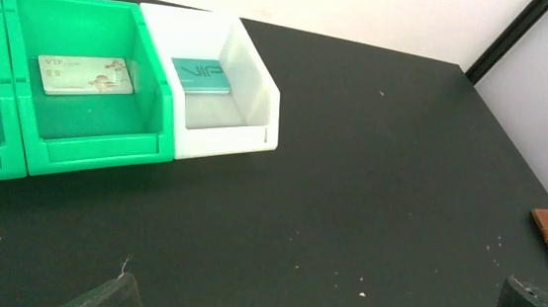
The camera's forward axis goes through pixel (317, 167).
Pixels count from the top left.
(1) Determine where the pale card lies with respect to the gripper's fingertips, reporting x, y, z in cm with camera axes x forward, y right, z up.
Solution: (33.3, -25.9, 13.7)
